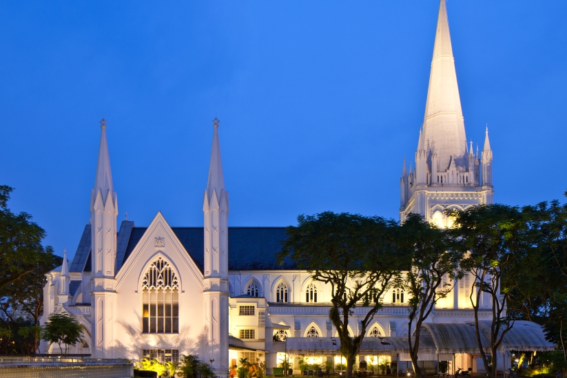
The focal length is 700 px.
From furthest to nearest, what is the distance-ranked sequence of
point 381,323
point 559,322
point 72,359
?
point 381,323, point 559,322, point 72,359

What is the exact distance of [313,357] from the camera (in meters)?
65.9

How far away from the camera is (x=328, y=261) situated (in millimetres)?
49906

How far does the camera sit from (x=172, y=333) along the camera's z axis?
58.0m

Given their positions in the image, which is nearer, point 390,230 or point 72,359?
point 72,359

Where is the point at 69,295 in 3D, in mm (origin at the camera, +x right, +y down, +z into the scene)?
(-19933, 9907, 65460)

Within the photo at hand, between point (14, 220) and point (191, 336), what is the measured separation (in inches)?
704

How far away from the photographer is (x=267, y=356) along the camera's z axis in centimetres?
7127

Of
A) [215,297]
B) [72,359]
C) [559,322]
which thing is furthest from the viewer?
[215,297]

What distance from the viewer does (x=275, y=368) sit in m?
68.8

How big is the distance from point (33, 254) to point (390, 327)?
123ft

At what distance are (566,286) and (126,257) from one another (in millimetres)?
38867

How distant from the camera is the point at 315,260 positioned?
163ft

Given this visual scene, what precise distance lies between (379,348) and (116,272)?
2327cm

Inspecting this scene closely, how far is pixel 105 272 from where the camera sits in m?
58.5

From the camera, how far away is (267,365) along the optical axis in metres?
70.5

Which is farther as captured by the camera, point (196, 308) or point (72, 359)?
point (196, 308)

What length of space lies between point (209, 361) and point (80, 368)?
81.7ft

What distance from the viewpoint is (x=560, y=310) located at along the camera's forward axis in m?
48.4

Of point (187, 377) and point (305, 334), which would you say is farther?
point (305, 334)

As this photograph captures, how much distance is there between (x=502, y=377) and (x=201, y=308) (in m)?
24.4

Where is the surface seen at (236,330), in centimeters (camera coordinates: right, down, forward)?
(-481, 1453, 7193)

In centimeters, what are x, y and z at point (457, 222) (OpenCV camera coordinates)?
(1266, 240, 5062)
